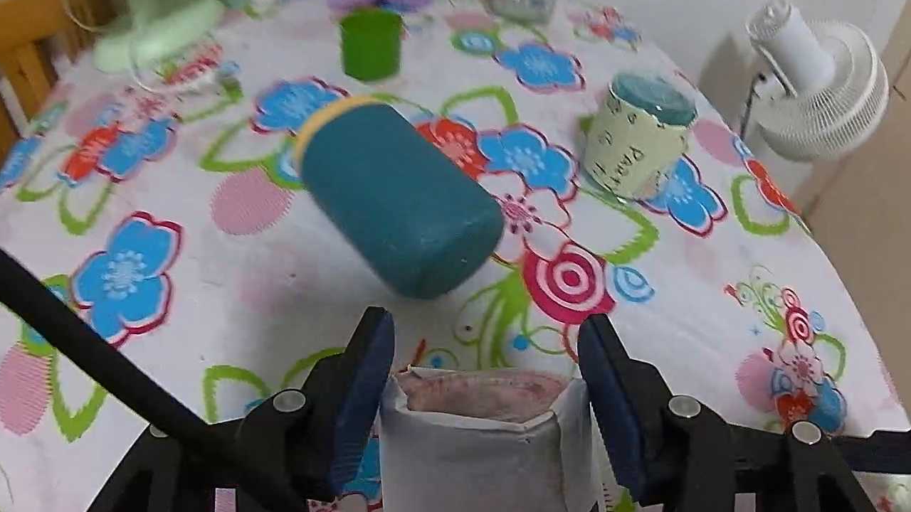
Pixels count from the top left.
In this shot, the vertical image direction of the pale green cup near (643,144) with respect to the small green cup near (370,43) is down.
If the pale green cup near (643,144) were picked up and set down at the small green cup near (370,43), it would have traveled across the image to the left.
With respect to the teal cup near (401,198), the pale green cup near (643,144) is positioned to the right in the frame.
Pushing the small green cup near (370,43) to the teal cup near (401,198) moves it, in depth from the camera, closer
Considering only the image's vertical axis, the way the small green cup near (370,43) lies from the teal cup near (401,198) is up.
